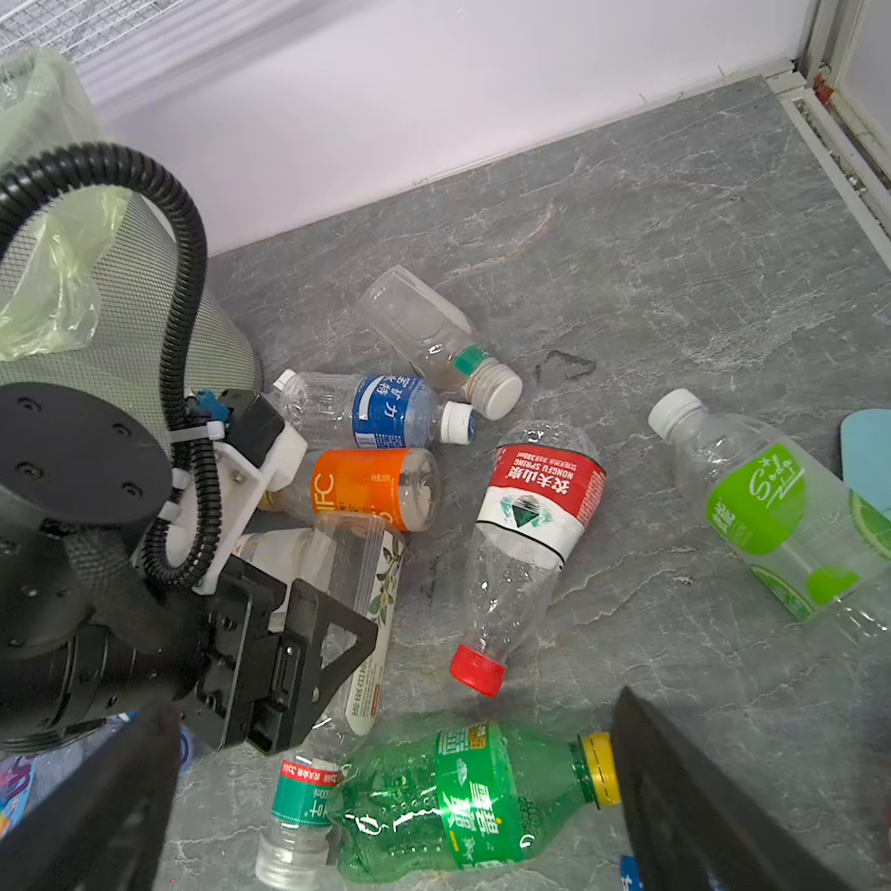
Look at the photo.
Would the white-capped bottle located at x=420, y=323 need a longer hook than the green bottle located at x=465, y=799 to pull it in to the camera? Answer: Yes
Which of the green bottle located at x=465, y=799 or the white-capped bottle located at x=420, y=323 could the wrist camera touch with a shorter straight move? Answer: The green bottle
